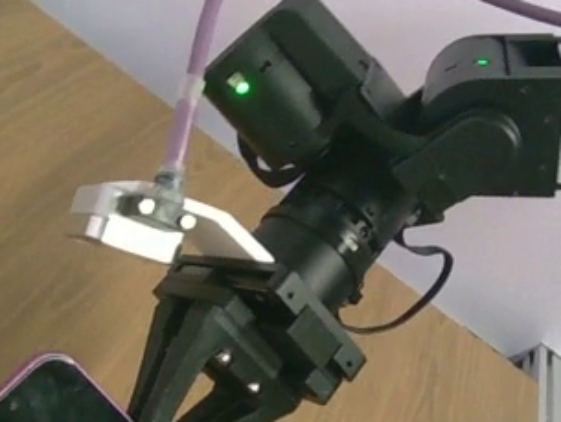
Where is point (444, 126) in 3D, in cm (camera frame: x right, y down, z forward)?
(7.2, -3.7, 31.7)

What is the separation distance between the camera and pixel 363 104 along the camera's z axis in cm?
33.4

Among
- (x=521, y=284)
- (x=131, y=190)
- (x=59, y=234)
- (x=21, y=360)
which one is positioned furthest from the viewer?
(x=521, y=284)

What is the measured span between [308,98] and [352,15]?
0.374 meters

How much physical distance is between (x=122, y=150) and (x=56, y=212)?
0.112 metres

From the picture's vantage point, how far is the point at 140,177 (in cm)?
61.4

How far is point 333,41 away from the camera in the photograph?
331 millimetres

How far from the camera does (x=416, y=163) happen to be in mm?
322

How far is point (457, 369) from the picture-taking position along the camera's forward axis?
0.662 meters

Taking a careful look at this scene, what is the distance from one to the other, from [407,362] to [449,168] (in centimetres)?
35.1

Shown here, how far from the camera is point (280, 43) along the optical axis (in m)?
0.332

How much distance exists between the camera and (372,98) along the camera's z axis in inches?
13.25

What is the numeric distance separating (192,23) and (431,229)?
320 millimetres

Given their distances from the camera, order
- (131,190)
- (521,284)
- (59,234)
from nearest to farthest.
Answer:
(131,190), (59,234), (521,284)

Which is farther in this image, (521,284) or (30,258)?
(521,284)

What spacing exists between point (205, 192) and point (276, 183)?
0.910ft

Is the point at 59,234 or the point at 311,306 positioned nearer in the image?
the point at 311,306

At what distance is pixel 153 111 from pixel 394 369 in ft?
1.070

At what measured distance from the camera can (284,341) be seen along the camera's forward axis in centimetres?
30.6

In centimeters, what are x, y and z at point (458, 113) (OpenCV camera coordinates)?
(7.9, -4.3, 31.7)

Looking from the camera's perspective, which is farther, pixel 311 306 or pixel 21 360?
pixel 21 360

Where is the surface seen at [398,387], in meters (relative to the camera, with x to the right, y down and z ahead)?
(0.100, 0.149, 0.597)

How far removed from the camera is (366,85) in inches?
13.22
